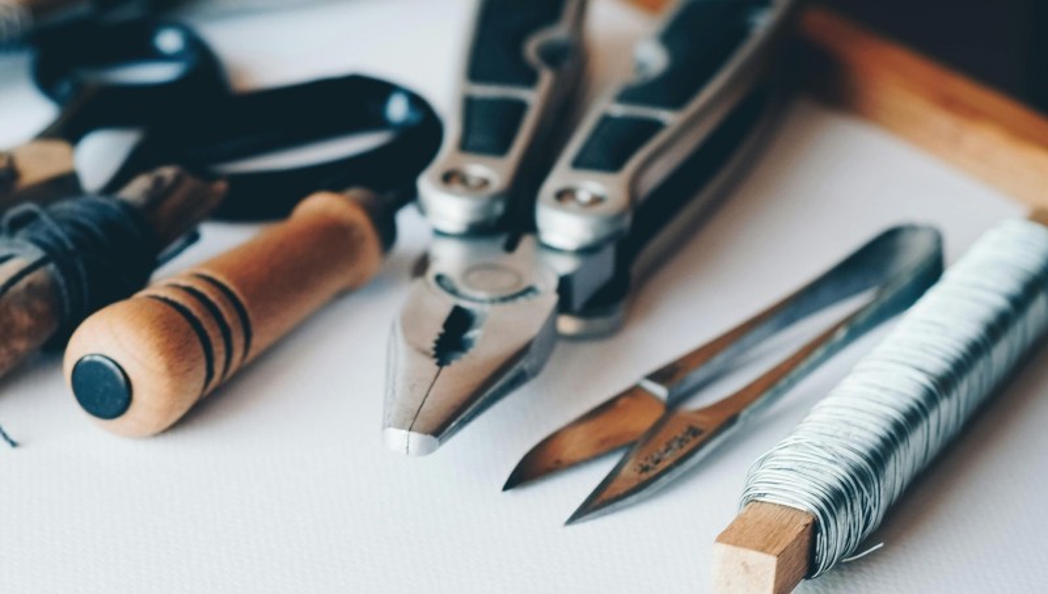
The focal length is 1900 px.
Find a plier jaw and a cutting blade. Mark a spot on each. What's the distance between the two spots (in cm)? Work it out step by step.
Plier jaw: at (465, 338), depth ~ 33.7 cm
Cutting blade: at (655, 460), depth ~ 32.7 cm
Gap across the image ~ 3.9 cm
Depth gap = 33.7 - 32.7 = 1.0 cm
Straight-line distance = sqrt(gap across the image**2 + depth gap**2) = sqrt(3.9**2 + 1.0**2) = 4.0 cm
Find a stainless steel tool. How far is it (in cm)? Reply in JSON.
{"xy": [705, 363], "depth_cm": 34.6}
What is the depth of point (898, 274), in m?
0.36
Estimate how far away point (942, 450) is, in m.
0.33
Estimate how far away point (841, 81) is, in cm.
44.2
